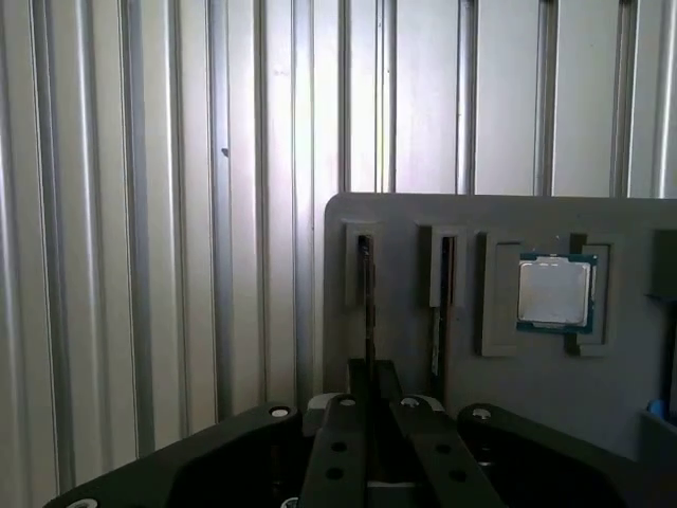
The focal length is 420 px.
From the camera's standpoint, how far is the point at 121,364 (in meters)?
0.21

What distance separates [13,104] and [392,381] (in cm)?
21.3

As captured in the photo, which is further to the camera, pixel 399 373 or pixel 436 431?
pixel 399 373

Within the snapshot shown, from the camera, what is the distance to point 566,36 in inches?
7.82

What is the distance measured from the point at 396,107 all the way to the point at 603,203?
109 millimetres

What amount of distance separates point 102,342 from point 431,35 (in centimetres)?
21.8

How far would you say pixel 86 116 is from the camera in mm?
196

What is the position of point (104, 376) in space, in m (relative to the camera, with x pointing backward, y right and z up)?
(-0.206, -0.117, -0.058)

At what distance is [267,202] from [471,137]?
4.07 inches

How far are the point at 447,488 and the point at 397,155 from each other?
15.7 cm

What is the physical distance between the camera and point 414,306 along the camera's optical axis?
197 mm

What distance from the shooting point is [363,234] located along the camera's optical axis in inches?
7.32

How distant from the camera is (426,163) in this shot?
0.661 ft

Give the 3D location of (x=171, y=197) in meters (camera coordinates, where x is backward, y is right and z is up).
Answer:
(-0.200, -0.080, 0.030)

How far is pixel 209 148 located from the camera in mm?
199

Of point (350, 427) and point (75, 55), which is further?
point (75, 55)

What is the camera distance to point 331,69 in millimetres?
197

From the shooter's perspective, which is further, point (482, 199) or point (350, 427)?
point (482, 199)

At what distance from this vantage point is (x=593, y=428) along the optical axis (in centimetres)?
20.6

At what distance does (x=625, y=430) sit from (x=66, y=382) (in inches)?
11.02

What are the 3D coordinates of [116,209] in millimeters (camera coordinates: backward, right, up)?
(-200, -107, 24)
